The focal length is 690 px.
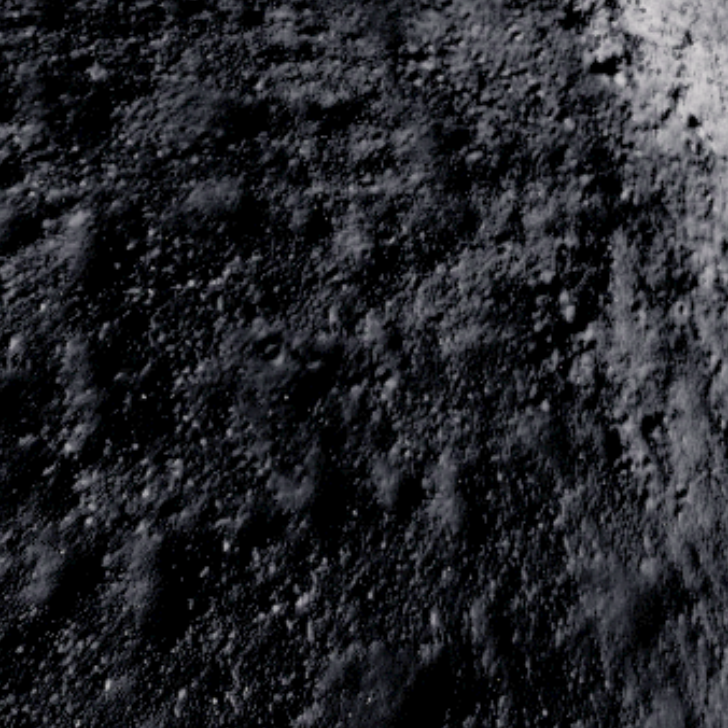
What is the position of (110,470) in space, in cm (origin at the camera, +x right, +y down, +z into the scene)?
(-280, 116, 739)

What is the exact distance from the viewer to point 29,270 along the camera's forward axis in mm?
7803

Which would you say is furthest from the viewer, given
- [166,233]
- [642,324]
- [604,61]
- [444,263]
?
[604,61]

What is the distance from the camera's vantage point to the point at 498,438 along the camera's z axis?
1030 centimetres

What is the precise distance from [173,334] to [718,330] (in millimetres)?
11566

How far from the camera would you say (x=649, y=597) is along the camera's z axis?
10.5 m

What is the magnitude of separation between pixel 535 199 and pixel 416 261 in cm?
368

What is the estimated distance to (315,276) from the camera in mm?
9841

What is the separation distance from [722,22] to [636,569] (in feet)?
80.8

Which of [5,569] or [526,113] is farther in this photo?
[526,113]

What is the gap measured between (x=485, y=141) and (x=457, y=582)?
8280 mm

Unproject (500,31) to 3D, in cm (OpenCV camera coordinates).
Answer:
(297, -741, 1530)

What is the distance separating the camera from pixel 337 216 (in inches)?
413

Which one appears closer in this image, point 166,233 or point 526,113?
point 166,233

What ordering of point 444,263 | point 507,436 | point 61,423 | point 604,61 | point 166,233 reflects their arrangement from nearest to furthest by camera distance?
point 61,423, point 166,233, point 507,436, point 444,263, point 604,61

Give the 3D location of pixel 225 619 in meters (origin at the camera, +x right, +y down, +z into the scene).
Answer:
(-1.51, 2.71, 7.38)

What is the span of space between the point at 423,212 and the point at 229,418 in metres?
5.21

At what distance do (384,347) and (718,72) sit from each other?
19.7 metres

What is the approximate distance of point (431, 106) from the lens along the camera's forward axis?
41.8ft

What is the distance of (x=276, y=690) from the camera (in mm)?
7346

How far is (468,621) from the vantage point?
346 inches

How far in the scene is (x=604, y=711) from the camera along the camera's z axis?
9217 mm

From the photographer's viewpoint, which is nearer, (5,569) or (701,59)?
(5,569)
